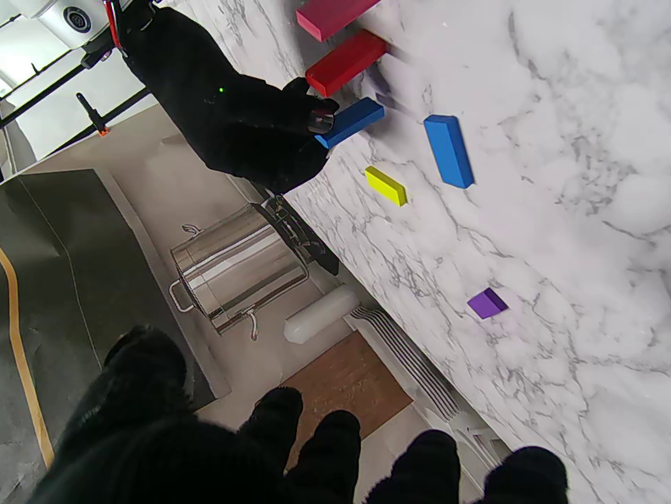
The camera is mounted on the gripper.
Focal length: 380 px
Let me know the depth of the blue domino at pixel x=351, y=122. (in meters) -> 0.254
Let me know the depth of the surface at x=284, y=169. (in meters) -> 0.275
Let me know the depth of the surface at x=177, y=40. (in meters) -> 0.229
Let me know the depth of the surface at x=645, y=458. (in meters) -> 0.273
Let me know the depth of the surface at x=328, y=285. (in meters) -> 0.811
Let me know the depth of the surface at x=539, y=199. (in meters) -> 0.200
